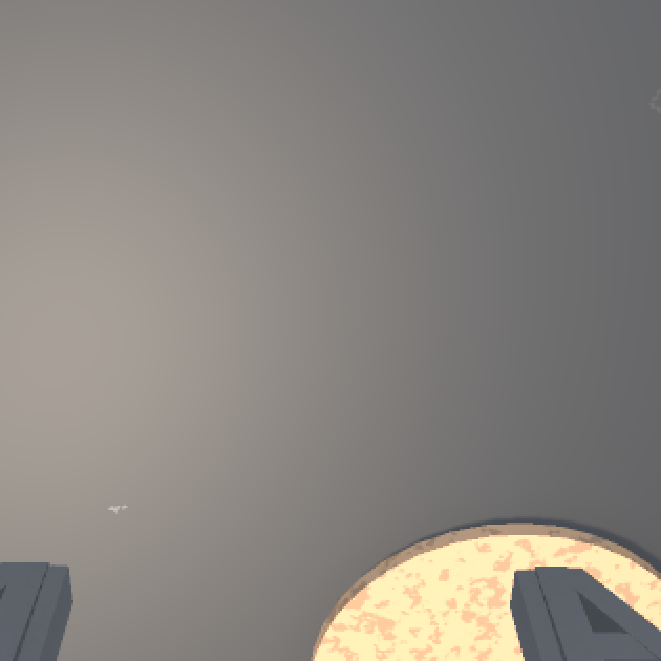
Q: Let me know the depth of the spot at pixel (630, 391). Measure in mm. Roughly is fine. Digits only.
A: 203
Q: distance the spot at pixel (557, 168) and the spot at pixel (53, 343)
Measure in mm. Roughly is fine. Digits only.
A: 103
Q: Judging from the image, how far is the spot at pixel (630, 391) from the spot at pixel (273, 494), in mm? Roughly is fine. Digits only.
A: 78
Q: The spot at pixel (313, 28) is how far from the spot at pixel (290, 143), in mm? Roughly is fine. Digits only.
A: 21
